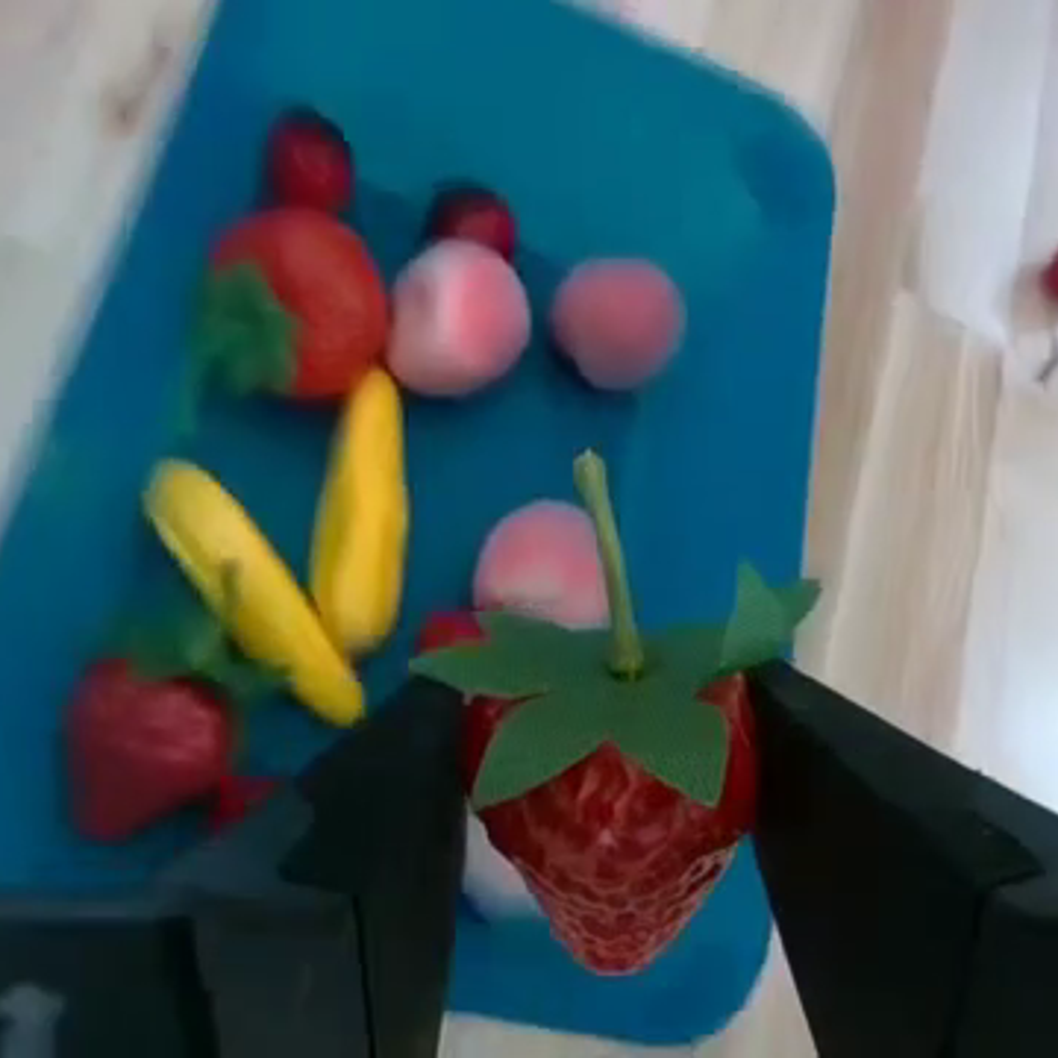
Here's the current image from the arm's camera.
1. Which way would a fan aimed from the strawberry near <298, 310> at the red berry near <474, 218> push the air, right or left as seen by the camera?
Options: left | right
right
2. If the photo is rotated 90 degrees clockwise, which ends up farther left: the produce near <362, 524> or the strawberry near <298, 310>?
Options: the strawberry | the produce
the produce
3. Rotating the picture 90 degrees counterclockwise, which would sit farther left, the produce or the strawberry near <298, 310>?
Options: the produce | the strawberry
the strawberry
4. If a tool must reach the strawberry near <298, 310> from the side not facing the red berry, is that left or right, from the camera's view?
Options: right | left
left
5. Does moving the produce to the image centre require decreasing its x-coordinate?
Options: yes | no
no
